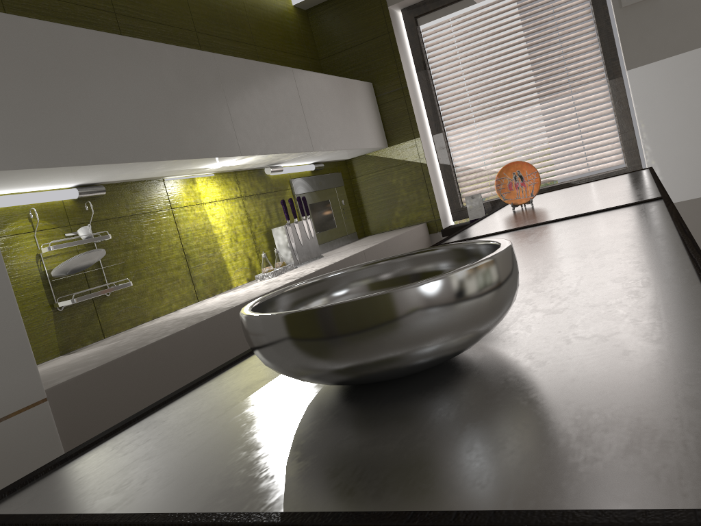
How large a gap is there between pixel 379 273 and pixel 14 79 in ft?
4.43

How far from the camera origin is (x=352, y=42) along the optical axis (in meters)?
4.01

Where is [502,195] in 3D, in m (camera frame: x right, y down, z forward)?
(0.63, -0.28, 2.50)

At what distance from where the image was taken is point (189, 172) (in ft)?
8.60

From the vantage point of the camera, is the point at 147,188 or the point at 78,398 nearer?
the point at 78,398

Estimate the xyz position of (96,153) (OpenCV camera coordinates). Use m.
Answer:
(-0.77, -0.33, 1.84)

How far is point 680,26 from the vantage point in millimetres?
3152

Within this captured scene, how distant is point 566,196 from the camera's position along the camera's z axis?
2464mm

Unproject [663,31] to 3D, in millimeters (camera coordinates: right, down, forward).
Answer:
(1641, -1213, 3188)

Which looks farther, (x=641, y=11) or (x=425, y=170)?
(x=425, y=170)

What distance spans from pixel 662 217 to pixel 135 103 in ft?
5.35

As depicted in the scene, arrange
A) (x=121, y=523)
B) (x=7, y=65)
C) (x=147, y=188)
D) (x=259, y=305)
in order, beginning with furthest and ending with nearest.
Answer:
(x=147, y=188), (x=7, y=65), (x=259, y=305), (x=121, y=523)

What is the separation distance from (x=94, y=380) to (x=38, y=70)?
2.92 ft

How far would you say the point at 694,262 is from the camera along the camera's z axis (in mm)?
775

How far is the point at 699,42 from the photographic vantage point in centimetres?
313

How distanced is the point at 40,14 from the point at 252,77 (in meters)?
0.86

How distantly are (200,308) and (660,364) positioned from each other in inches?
79.4

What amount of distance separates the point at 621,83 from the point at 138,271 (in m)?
2.89

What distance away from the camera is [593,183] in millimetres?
2808

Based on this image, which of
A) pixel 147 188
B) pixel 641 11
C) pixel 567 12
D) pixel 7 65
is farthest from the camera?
pixel 567 12

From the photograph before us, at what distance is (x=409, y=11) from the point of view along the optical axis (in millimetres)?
3975

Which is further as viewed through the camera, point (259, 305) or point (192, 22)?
point (192, 22)

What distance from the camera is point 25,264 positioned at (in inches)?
76.1
